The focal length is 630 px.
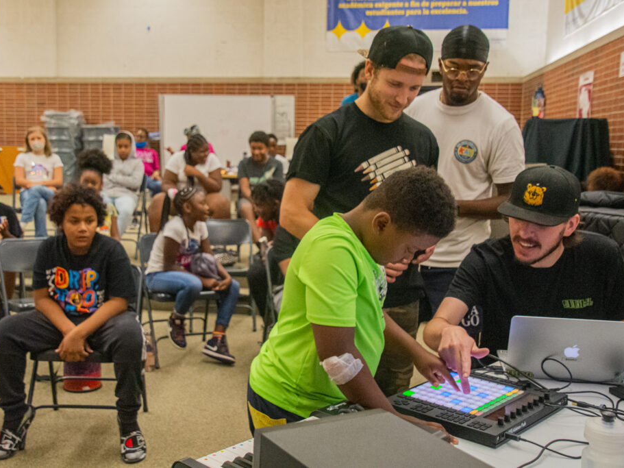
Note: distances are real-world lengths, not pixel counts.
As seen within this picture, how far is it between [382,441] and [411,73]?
4.30 feet

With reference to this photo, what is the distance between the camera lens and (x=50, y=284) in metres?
2.83

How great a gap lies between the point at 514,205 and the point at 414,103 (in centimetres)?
88

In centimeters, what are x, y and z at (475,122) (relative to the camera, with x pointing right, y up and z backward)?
(62, 42, -238)

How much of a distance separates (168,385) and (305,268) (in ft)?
8.42

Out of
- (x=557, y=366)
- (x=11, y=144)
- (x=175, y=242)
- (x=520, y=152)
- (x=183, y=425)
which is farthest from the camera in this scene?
(x=11, y=144)

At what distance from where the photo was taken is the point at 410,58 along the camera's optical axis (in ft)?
5.85

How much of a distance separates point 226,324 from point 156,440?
3.94 feet

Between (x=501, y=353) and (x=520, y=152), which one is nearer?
(x=501, y=353)

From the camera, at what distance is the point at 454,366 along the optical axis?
144cm

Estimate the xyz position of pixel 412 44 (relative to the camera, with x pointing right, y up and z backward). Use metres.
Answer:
(0.28, 0.53, -1.77)

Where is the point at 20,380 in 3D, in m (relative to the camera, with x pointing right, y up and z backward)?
(-1.25, -0.63, -2.69)

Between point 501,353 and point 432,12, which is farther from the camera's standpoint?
point 432,12

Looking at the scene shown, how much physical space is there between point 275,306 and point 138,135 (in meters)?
7.97

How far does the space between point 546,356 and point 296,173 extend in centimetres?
85

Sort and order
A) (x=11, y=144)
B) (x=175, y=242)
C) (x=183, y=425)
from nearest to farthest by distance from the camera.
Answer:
(x=183, y=425) < (x=175, y=242) < (x=11, y=144)

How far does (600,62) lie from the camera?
6.52 m

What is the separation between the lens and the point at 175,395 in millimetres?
3473

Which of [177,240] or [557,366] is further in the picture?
[177,240]

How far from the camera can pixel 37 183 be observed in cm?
656

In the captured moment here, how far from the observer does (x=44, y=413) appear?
3198mm

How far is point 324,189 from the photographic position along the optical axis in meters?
1.94

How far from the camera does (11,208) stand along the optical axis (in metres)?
4.66
